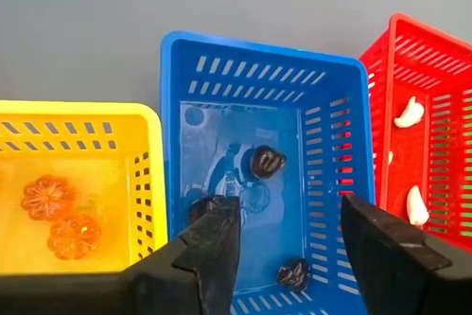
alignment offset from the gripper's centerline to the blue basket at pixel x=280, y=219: right: 0.1 inches; down: 2.0 inches
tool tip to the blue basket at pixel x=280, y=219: 3.8 inches
